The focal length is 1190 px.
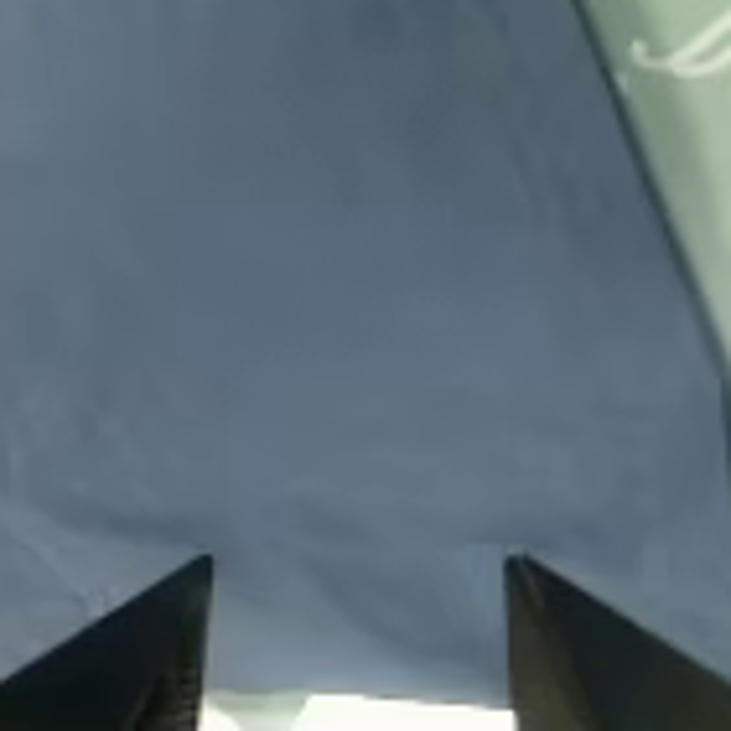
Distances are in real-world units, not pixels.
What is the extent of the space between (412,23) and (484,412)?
0.277 feet

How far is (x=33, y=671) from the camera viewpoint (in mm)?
145

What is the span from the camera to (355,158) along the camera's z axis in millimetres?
254

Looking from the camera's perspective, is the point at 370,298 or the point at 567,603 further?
the point at 370,298

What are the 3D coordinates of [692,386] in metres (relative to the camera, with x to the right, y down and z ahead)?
(0.063, 0.004, 0.229)

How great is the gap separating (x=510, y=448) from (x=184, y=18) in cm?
12.1

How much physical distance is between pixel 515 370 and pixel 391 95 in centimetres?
6.3

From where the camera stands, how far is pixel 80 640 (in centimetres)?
15.6

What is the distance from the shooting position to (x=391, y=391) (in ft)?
0.90

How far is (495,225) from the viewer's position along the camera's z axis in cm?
24.2

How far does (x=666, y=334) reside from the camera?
228 millimetres

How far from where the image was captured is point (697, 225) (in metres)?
0.21

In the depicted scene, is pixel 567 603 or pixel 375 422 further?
pixel 375 422

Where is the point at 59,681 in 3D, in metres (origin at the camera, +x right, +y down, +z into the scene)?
(-0.036, 0.038, 0.141)

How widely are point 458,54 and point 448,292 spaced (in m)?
0.05

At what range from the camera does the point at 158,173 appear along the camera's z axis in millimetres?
290

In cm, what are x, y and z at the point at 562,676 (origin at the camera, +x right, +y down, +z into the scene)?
(2.7, 4.2, 16.2)

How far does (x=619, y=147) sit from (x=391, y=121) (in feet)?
0.16

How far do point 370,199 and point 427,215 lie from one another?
0.047ft

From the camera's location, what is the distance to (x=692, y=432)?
9.17 inches
